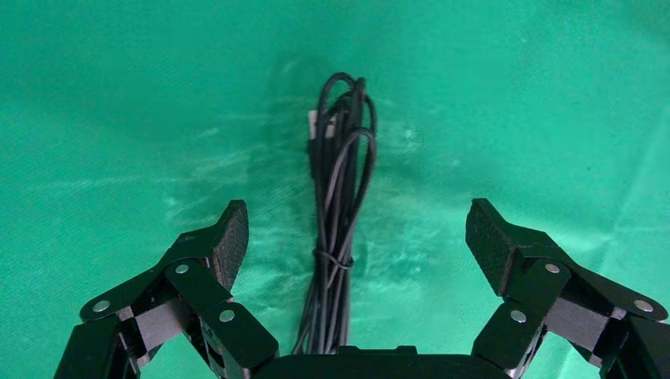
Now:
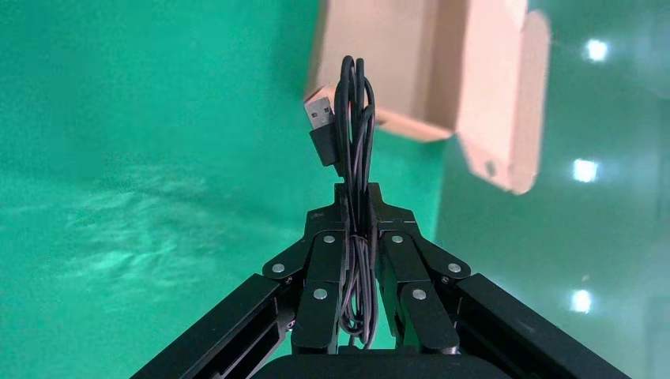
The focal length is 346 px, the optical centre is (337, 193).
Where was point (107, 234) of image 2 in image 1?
hidden
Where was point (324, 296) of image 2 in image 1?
on the gripper
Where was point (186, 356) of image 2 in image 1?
on the gripper
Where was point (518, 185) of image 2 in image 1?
out of view
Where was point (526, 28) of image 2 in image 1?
out of view
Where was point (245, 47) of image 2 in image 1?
out of view
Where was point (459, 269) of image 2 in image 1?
on the gripper
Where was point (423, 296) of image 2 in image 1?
on the gripper
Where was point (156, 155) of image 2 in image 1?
[326, 73]
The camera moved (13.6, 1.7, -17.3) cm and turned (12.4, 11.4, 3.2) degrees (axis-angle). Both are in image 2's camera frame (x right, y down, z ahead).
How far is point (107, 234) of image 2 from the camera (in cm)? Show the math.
In image 1: hidden, so can't triangulate
Depth ≈ 31.1 cm
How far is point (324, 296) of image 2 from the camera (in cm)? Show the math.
In image 1: it moves with the camera, so can't triangulate
Depth ≈ 8.6 cm
